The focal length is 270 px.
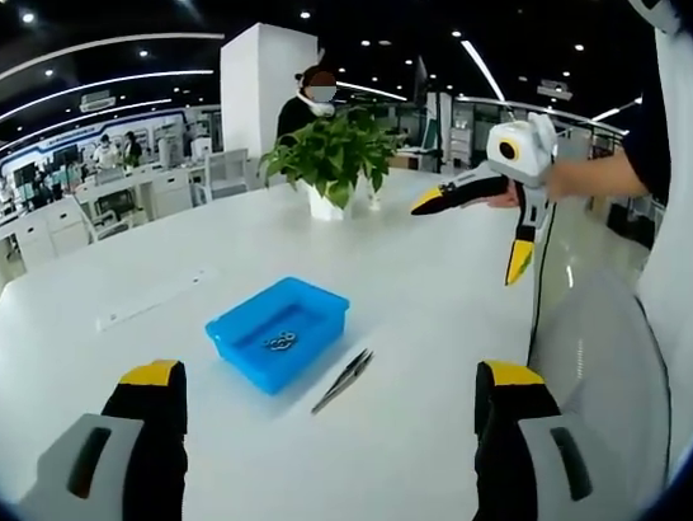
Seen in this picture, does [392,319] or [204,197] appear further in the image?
[204,197]

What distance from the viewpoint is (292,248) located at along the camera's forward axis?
25.29 inches

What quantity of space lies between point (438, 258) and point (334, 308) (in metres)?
0.320

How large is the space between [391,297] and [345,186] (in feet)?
1.174

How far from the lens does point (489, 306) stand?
1.398 feet

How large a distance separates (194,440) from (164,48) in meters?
4.717

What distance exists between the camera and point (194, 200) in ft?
8.079

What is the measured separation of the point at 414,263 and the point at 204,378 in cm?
46.1

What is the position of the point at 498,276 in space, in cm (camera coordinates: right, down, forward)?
(33.2, 3.8, 51.8)

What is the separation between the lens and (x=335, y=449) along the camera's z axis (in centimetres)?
22.2

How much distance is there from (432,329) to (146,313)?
19.37 inches

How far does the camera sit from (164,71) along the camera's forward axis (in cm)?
308.7

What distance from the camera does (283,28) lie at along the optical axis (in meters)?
2.424

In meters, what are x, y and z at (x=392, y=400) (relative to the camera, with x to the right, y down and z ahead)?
(0.055, 0.163, 0.278)

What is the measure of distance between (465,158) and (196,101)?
238.76 inches

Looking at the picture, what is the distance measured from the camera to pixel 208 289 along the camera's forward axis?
47.1 centimetres

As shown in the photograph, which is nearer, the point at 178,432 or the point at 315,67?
the point at 178,432

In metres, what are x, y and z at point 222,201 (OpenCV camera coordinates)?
(-0.542, -0.256, 1.067)

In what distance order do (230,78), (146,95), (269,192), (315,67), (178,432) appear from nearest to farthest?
(178,432)
(269,192)
(315,67)
(230,78)
(146,95)

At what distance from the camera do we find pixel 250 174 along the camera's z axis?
277.2 cm

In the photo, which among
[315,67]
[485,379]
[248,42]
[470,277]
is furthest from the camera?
[248,42]

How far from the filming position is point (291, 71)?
2805 mm
